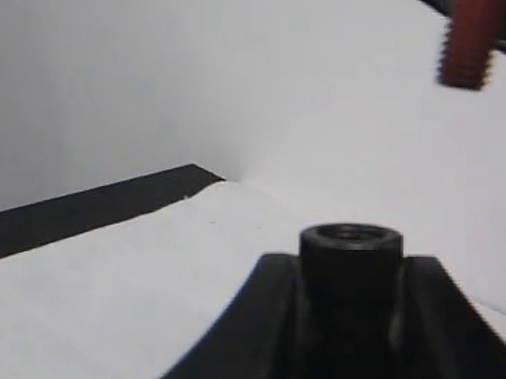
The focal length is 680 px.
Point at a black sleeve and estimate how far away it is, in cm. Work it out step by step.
Location: (350, 353)
Endpoints: (310, 338), (396, 340)
Apparent span = sqrt((396 - 310)^2 + (340 - 338)^2) = 86 px
Real span ≈ 1.3 cm
Depth = focal length * real span / apparent span = 680 * 1.3 / 86 = 10.3 cm
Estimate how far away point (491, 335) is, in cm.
9.0
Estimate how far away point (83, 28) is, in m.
0.94
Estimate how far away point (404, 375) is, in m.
0.11
